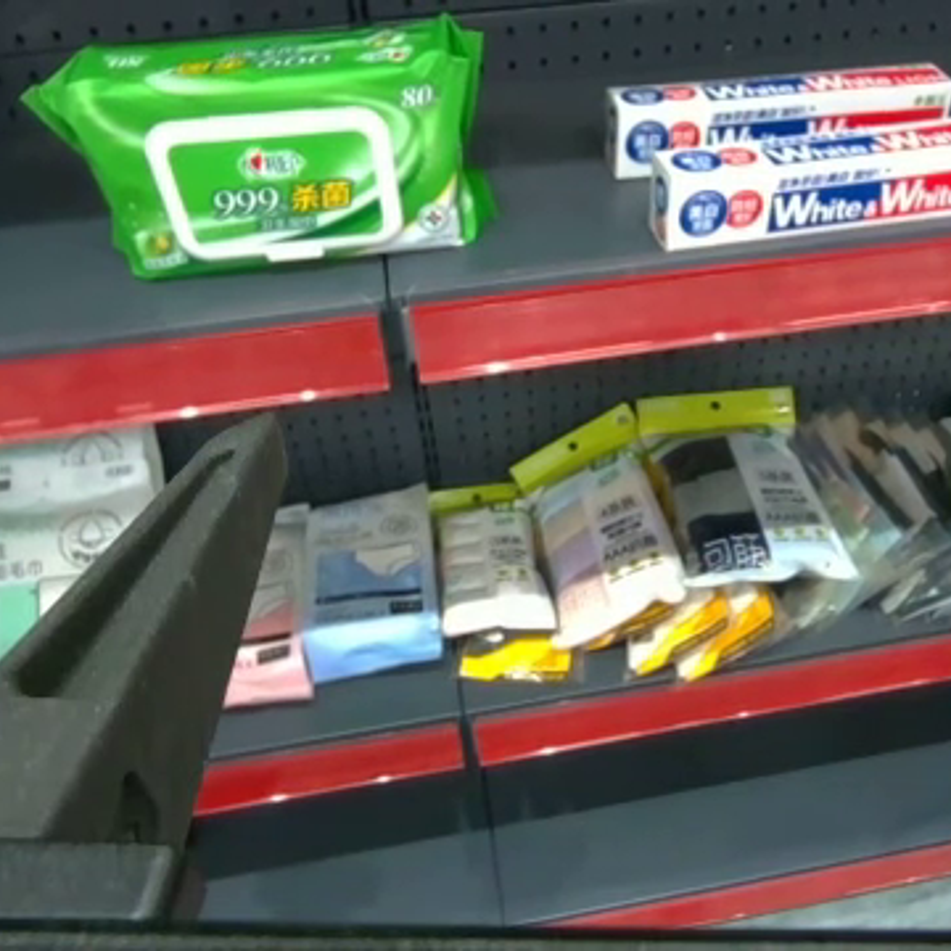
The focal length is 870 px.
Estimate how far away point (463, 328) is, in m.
0.44
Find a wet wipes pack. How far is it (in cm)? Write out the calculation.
Position in the image: (273, 146)
Edge pixels: (88, 165), (465, 134)
Apparent size = √((465 - 88)² + (165 - 134)²) = 378 px
True size ≈ 18.2 cm
Distance from the camera = focal length · true size / apparent size = 870 · 18.2 / 378 = 41.9 cm
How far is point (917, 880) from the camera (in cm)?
99.5
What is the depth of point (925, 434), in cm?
87.2
